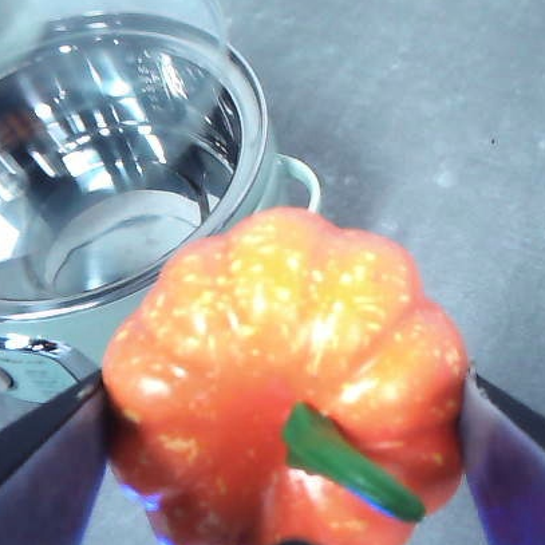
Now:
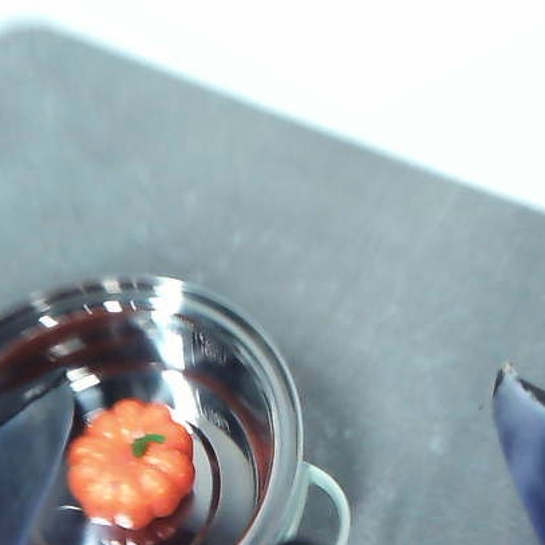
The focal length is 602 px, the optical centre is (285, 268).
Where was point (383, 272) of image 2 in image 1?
[386, 31]
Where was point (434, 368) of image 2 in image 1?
[442, 112]
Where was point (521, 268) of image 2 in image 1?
[542, 7]
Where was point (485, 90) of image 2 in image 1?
out of view
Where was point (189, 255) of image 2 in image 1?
hidden
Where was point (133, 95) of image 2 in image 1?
out of view
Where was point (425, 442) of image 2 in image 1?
[430, 178]
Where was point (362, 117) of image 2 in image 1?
out of view
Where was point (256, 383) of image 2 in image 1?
[228, 98]
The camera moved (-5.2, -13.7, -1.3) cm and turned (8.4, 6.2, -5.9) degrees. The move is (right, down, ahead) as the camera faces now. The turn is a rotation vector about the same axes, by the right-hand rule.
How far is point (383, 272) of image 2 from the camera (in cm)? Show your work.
Same point in image 1: (386, 31)
Lens distortion: small
With the camera's turn undone = (386, 31) rotated by (-8.4, -6.2, 5.9) degrees = (335, 138)
Parallax in y = 138 - 272 = -134 px
Pixels from centre = 138 - 268 = -130 px
Depth = (focal length · move down - pixels from centre · move ahead) / parallax = (602 · (-13.7) - (-130) · (-1.3)) / (-134) = (-8247.4 - 169) / (-134) = -8416.4 / (-134) = 62.8 cm
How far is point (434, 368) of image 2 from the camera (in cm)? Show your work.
Same point in image 1: (442, 112)
Lens distortion: small
With the camera's turn undone = (442, 112) rotated by (-8.4, -6.2, 5.9) degrees = (381, 218)
Parallax in y = 218 - 368 = -150 px
Pixels from centre = 218 - 268 = -50 px
Depth = (focal length · move down - pixels from centre · move ahead) / parallax = (602 · (-13.7) - (-50) · (-1.3)) / (-150) = (-8247.4 - 65) / (-150) = -8312.4 / (-150) = 55.4 cm
